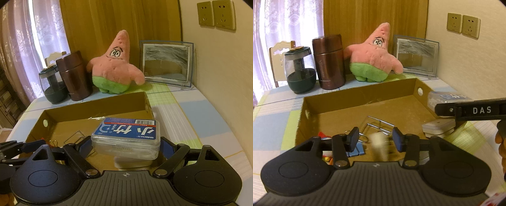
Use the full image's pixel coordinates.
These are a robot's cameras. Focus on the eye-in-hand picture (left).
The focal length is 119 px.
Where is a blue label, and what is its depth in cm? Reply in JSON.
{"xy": [126, 136], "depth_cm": 11.6}
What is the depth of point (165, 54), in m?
0.40
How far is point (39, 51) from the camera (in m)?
1.06
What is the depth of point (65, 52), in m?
0.93
